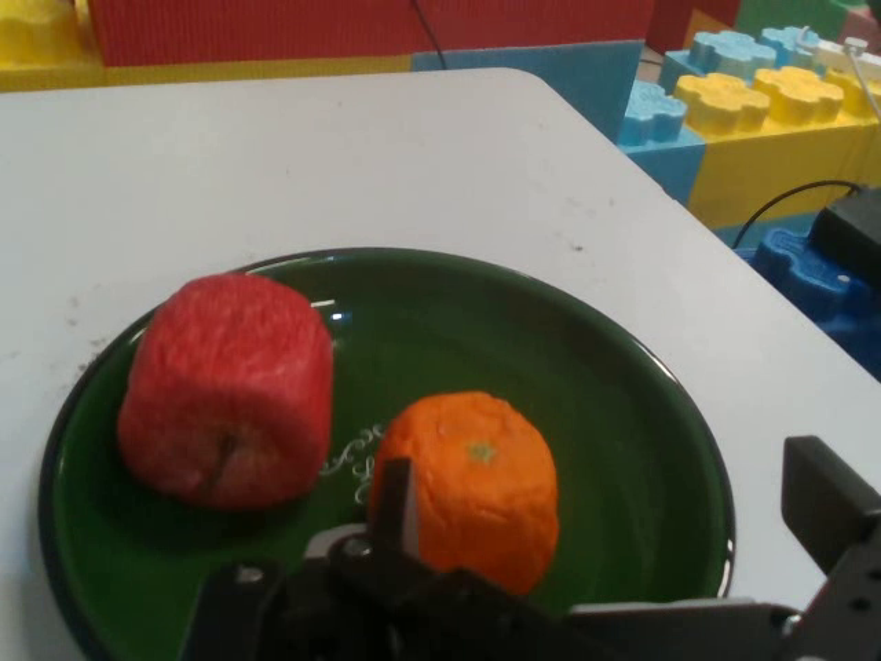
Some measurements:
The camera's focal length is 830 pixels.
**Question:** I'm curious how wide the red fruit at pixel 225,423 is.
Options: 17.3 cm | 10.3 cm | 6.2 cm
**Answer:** 6.2 cm

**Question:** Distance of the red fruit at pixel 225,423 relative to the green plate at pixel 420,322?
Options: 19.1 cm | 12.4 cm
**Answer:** 12.4 cm

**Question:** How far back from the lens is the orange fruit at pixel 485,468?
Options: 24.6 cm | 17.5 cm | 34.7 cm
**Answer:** 24.6 cm

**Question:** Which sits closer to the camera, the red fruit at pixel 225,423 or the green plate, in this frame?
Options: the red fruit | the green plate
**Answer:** the red fruit

